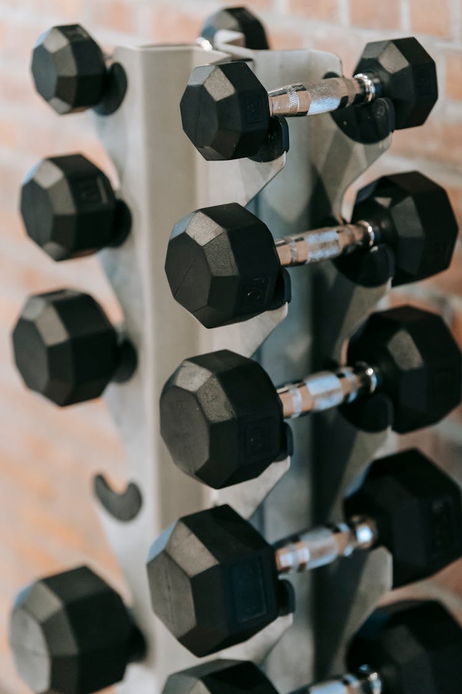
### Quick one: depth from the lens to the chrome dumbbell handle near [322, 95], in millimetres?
Approximately 1265 millimetres.

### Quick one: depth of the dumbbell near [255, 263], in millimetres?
Approximately 1248 millimetres.

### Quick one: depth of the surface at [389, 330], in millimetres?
Approximately 1407 millimetres.

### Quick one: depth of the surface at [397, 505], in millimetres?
Approximately 1395 millimetres.

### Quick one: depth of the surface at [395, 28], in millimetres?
Approximately 1594 millimetres.

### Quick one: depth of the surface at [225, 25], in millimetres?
Approximately 1489 millimetres.

